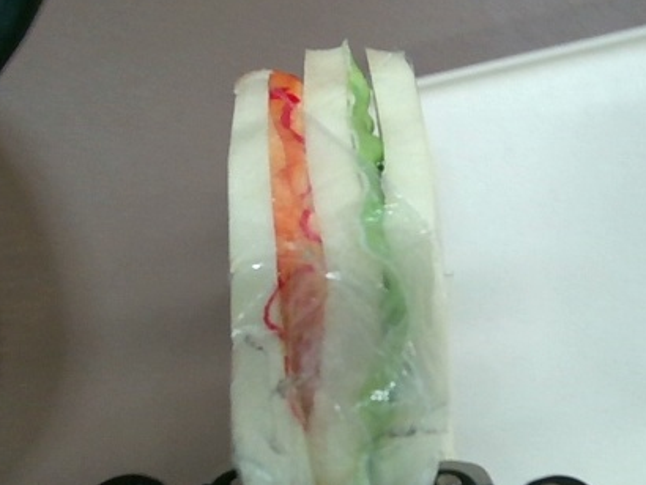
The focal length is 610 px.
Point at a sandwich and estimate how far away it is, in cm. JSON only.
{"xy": [333, 325], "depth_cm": 11.2}
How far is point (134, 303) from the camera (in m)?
0.344
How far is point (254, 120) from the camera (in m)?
0.136
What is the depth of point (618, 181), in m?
0.308
